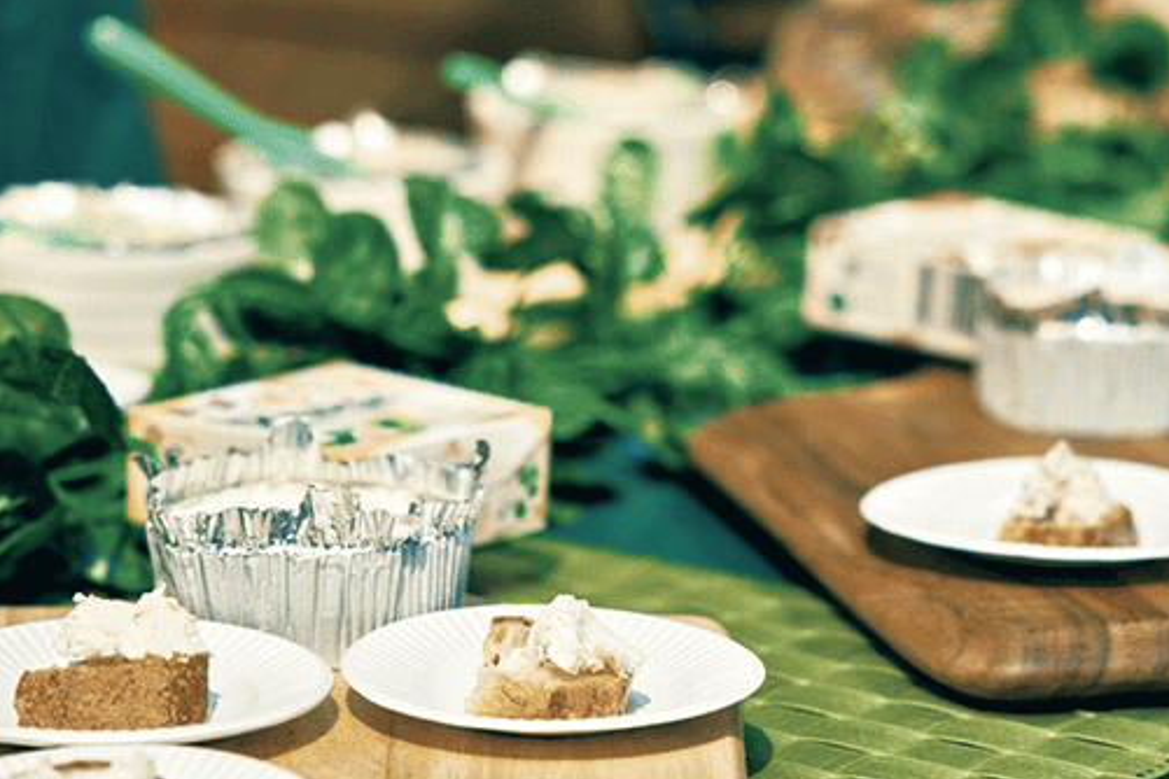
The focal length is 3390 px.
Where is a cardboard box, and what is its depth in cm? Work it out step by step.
Position in the image: (367, 430)
Endpoints: (129, 411), (544, 448)
Apparent size = √((544 − 129)² + (448 − 411)²) = 417 px
Actual size ≈ 15.8 cm
Distance = focal length × actual size / apparent size = 3390 × 15.8 / 417 = 128.4 cm
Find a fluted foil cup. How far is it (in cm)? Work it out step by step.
Position in the image: (316, 535)
Endpoints: (148, 539), (474, 530)
Apparent size = √((474 − 148)² + (539 − 530)²) = 326 px
Actual size ≈ 11.2 cm
Distance = focal length × actual size / apparent size = 3390 × 11.2 / 326 = 116.5 cm
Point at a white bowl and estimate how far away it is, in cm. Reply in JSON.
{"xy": [113, 269], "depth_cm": 142.7}
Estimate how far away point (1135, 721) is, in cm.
118.0
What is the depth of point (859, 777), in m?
1.130
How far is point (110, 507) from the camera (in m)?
1.266
